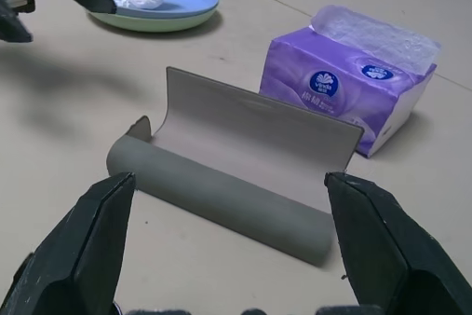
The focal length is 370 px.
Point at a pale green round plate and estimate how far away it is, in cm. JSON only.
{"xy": [140, 24], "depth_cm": 44.7}
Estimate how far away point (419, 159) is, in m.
0.313
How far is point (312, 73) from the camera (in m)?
0.314
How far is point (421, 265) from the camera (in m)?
0.077
